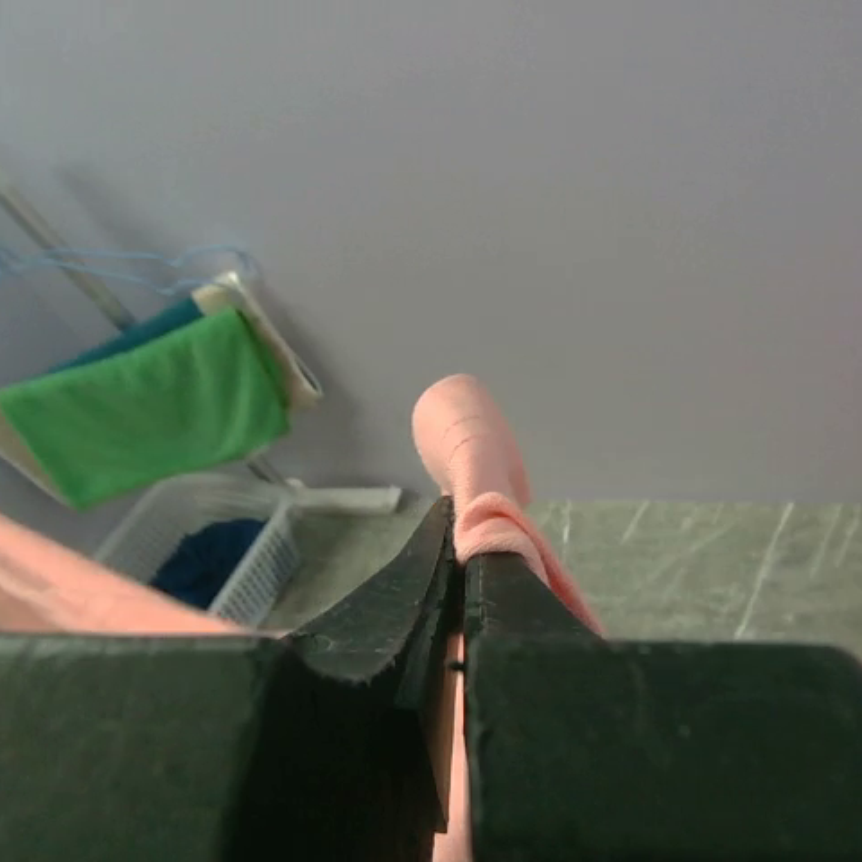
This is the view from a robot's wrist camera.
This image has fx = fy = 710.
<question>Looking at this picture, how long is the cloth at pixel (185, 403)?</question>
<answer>Approximately 0.279 m.</answer>
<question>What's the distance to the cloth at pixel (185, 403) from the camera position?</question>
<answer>Maybe 0.752 m.</answer>
